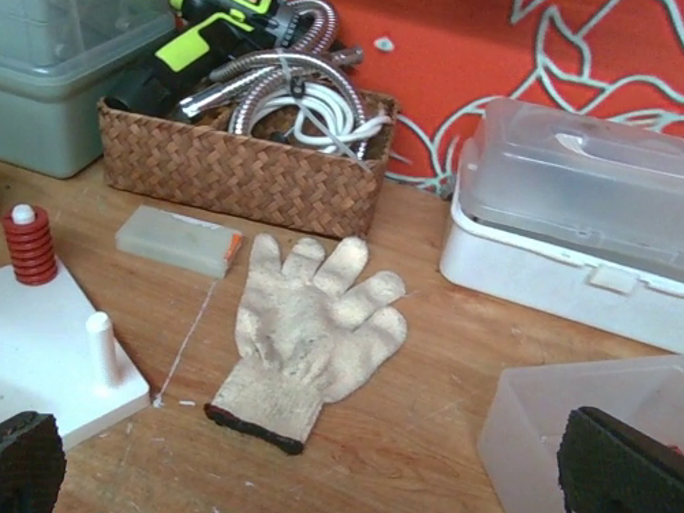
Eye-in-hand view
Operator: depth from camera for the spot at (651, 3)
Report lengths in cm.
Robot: Approximately 49.0cm
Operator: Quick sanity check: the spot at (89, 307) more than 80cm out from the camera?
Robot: Nope
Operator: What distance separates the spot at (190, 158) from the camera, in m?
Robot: Approximately 0.461m
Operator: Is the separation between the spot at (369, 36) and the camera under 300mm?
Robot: Nope
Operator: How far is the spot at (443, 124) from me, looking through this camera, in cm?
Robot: Approximately 60.2cm
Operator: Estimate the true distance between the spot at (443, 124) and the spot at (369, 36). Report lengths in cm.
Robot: Approximately 12.6cm
